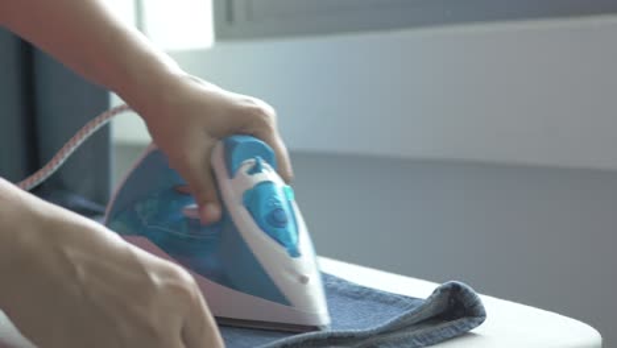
| gripper opening for the blue and white iron at column 230, row 247 (m) | 0.11 |
| the blue and white iron at column 230, row 247 range from camera (m) | 1.17 |
| the white cable z distance from camera (m) | 1.44 |
